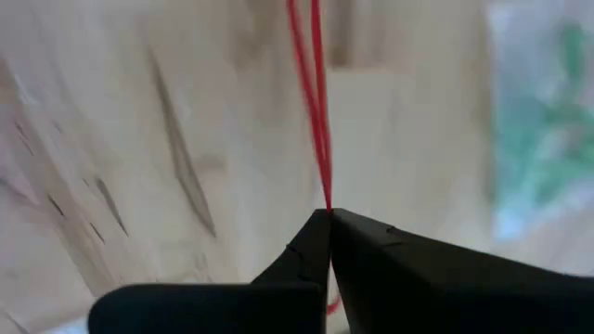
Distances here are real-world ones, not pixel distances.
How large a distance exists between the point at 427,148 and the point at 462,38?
0.06m

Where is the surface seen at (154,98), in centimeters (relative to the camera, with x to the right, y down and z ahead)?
(-5.9, -2.9, 12.2)

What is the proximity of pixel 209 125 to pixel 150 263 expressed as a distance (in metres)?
0.09

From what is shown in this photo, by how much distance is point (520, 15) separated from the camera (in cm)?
12.8

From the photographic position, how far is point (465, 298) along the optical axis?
0.04 meters

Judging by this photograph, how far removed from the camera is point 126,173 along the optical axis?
0.14 meters

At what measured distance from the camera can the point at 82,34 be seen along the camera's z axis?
106 mm

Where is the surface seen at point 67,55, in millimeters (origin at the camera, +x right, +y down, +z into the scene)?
(-84, -41, 108)

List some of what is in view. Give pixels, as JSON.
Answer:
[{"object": "red band", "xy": [326, 167]}]

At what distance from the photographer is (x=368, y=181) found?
166mm

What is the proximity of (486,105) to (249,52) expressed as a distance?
0.12m

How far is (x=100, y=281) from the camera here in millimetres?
171

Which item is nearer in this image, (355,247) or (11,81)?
(355,247)

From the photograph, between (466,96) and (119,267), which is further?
(119,267)

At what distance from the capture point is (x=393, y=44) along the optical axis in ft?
0.42

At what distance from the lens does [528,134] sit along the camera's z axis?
0.17 meters

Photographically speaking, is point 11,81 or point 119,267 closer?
point 11,81

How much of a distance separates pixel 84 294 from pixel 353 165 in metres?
0.17
